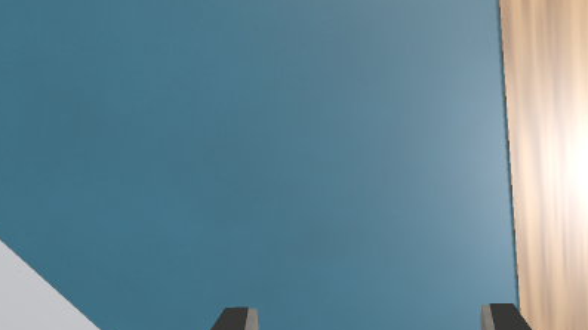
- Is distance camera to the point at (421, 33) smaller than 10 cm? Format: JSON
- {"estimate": false}
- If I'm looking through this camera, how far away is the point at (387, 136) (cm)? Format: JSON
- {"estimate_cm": 24.2}
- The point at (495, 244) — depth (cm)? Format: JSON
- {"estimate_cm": 25.7}
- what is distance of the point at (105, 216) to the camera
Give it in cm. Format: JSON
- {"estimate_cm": 26.2}
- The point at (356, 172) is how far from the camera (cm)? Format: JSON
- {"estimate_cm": 24.8}
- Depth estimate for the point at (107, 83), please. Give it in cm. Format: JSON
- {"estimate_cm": 24.0}
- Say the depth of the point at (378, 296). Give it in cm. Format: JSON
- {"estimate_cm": 26.9}
